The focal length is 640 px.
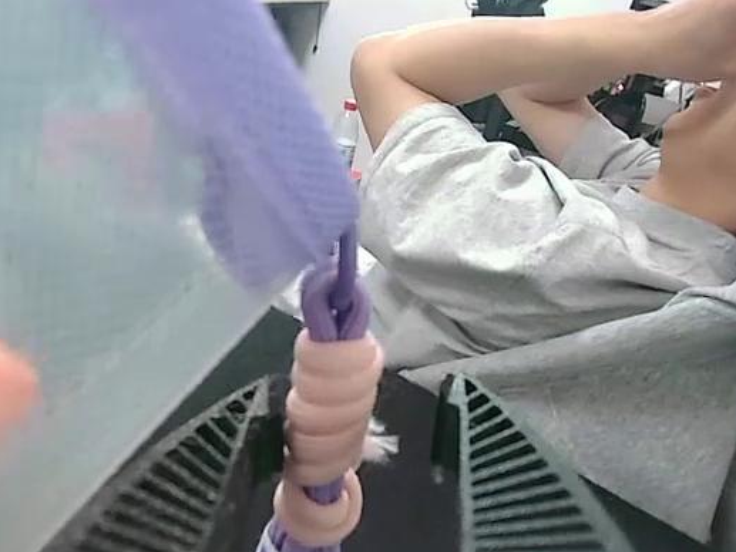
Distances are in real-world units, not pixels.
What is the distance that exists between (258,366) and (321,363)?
0.343 meters

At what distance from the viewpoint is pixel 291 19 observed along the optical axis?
2134mm

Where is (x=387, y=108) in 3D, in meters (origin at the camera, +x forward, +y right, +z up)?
(0.599, 0.018, 0.155)

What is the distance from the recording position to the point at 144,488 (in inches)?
3.74

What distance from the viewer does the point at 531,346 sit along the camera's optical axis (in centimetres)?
48.0

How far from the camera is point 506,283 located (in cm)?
46.7

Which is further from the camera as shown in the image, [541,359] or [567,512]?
[541,359]

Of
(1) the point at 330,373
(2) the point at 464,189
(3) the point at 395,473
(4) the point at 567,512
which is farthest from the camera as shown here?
(2) the point at 464,189

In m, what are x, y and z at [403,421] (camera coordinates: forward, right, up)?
(0.451, 0.025, -0.102)

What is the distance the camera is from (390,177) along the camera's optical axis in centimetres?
55.6

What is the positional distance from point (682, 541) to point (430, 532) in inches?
6.47

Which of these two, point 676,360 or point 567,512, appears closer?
point 567,512

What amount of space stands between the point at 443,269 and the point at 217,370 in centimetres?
19.1

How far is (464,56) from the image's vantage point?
56.1 centimetres

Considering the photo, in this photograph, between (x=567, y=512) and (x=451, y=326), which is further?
(x=451, y=326)

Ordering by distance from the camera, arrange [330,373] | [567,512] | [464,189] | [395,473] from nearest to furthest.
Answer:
[567,512], [330,373], [395,473], [464,189]

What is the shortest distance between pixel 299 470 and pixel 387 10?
2.003 m

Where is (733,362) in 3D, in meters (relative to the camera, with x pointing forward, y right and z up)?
(0.423, 0.232, -0.055)

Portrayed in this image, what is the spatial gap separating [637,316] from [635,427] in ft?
0.276

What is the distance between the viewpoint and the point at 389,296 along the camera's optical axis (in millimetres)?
558

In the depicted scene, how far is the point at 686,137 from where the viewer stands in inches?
20.69

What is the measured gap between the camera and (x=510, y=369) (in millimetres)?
489

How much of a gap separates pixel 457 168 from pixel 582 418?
215 millimetres
